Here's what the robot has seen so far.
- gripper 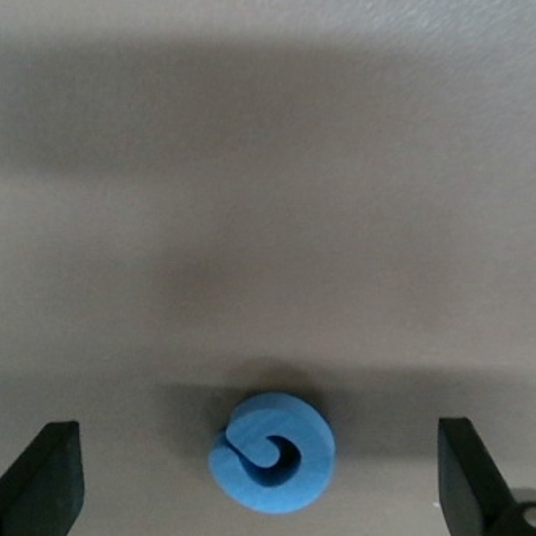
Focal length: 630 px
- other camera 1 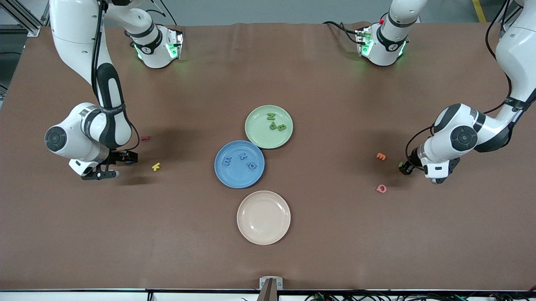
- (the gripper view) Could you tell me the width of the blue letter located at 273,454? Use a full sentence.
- A grasp on the blue letter located at 273,454 requires a jaw opening of about 3.0 cm.
